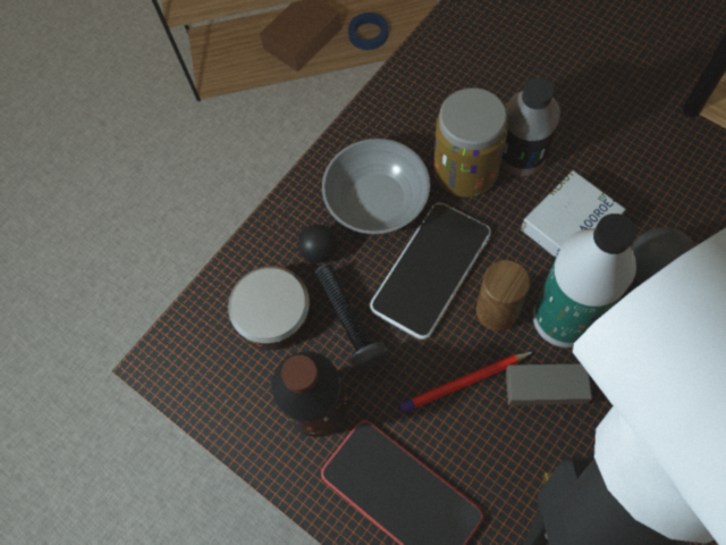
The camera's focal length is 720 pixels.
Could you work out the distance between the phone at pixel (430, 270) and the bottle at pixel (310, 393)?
223 millimetres

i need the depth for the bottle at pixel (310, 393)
626 millimetres

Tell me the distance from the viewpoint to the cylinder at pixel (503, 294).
684 millimetres

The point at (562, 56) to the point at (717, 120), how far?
195 millimetres

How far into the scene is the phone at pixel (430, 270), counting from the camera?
782 millimetres

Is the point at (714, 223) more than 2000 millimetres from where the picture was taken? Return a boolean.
false

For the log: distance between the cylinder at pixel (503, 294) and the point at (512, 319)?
59 millimetres

